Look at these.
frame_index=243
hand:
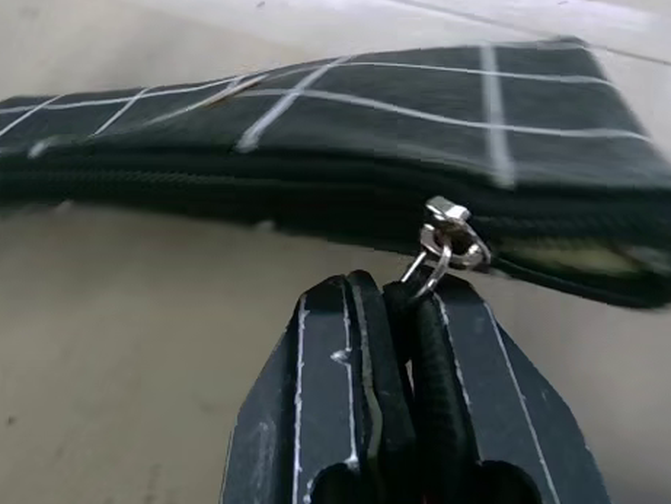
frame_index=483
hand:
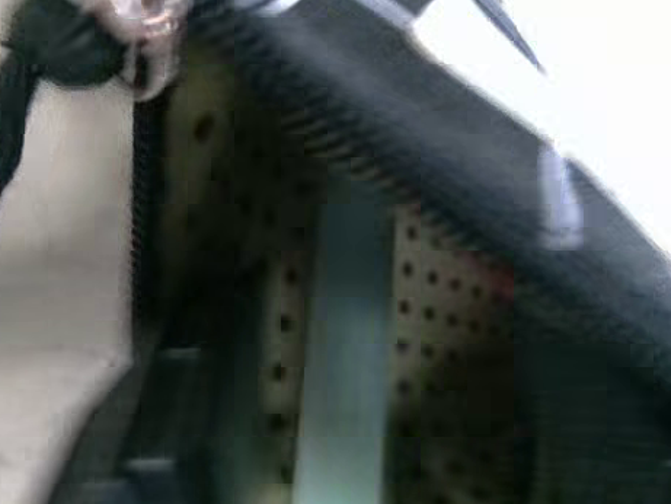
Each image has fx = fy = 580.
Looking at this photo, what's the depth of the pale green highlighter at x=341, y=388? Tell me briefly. Estimated at 99 mm.
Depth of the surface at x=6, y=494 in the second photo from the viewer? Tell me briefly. 107 mm from the camera.
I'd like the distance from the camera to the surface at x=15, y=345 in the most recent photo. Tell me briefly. I'd estimate 103 mm.
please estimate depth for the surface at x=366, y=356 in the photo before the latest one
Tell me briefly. Roughly 70 mm.
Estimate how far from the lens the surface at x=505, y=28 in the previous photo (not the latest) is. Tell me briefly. About 191 mm.
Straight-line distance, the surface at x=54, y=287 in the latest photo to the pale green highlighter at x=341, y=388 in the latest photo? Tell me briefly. Estimated: 55 mm.
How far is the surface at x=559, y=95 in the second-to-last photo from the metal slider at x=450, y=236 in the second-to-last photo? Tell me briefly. Somewhere around 58 mm.
